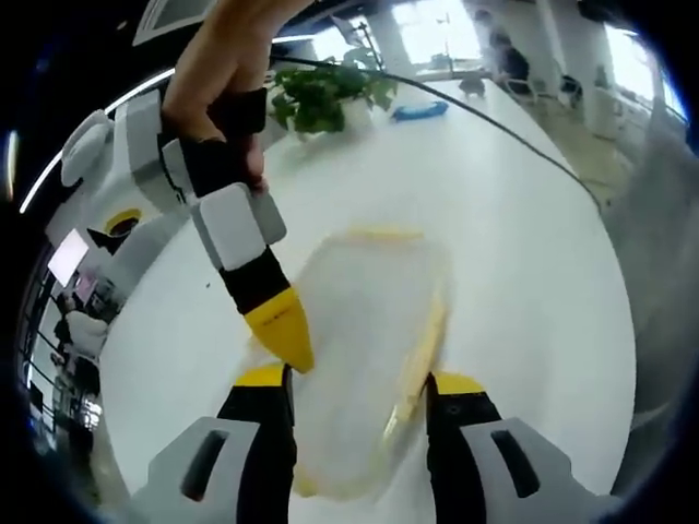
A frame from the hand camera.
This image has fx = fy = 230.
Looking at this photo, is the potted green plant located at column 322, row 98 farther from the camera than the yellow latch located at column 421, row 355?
Yes.

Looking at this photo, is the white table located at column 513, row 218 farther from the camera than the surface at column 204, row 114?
Yes.

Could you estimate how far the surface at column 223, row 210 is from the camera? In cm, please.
7.3cm.

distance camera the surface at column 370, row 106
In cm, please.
Roughly 56.5cm from the viewpoint.

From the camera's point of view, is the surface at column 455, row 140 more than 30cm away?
Yes.

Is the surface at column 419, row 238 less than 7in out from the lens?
No.

